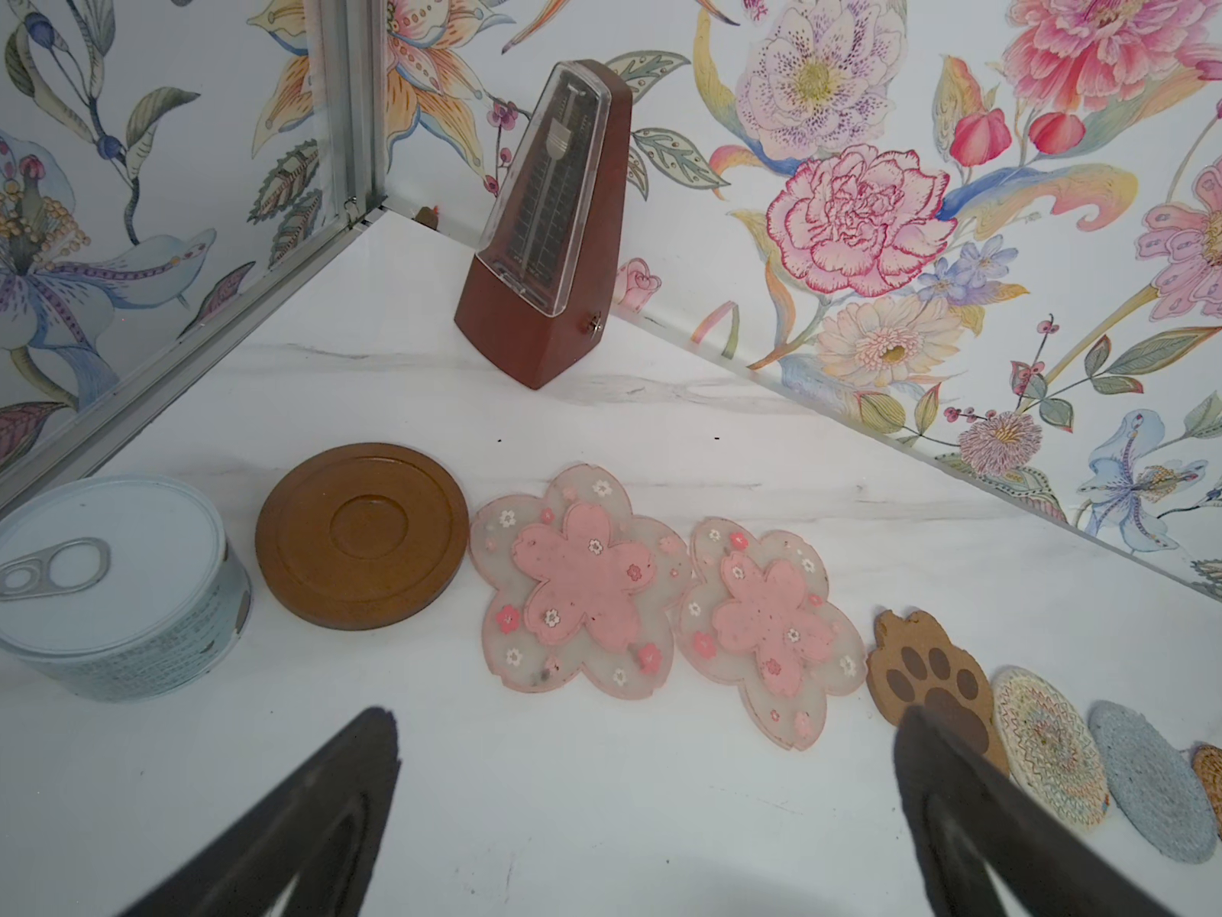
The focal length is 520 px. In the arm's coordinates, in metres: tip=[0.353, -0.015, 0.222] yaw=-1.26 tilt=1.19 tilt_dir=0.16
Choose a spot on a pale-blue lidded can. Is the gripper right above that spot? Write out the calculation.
Pale-blue lidded can: pixel (108, 588)
Going straight down, the gripper lands at: (487, 849)
Offset right in the picture: about -0.166 m
Offset up in the picture: about 0.071 m
Picture right, in the arm's axes = (cos(yaw), sin(yaw)) = (cos(-1.26), sin(-1.26)) = (0.306, -0.952)
Picture up, in the arm's axes = (-sin(yaw), cos(yaw)) = (0.952, 0.306)
Move = offset right * picture right + offset up * picture up = -0.166 * (0.306, -0.952) + 0.071 * (0.952, 0.306) = (0.017, 0.180) m
Goal = tip + move = (0.353, -0.015) + (0.017, 0.180) = (0.370, 0.165) m
Length of the move = sqrt(0.017^2 + 0.180^2) = 0.181 m
Lined up (within 0.02 m)? 0.181 >= 0.02, so no
